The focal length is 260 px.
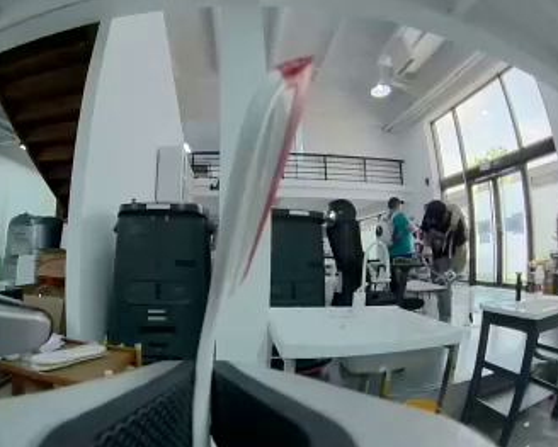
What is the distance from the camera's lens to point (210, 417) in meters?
0.089

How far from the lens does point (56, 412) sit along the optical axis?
0.143 feet

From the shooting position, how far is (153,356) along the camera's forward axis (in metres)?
1.151

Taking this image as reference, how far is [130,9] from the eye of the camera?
1.199 m

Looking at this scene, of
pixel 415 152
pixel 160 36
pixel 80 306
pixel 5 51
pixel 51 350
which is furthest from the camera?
pixel 415 152

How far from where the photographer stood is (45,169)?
2084mm

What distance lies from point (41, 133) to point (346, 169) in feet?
22.166

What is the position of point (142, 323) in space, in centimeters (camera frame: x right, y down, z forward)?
(-69.3, 53.5, 115.4)

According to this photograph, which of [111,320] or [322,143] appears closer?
[111,320]

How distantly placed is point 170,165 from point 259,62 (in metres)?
1.678

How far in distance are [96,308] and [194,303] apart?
589mm

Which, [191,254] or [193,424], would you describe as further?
[191,254]

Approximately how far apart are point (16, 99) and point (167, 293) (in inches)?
97.60

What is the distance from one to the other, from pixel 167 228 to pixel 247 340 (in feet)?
2.298

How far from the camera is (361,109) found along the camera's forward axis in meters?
7.299

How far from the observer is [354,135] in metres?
7.207

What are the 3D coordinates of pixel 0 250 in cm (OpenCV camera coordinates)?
(-393.1, 37.8, 231.4)

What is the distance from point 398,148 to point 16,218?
8.602m

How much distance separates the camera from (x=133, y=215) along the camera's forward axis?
3.940 feet

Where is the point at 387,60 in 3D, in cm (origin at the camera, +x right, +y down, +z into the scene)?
(259.4, -361.2, 539.5)

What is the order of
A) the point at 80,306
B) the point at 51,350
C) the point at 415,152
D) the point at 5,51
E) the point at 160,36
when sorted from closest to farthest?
the point at 51,350, the point at 80,306, the point at 5,51, the point at 160,36, the point at 415,152

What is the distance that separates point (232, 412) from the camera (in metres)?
0.085

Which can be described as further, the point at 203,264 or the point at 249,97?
the point at 203,264
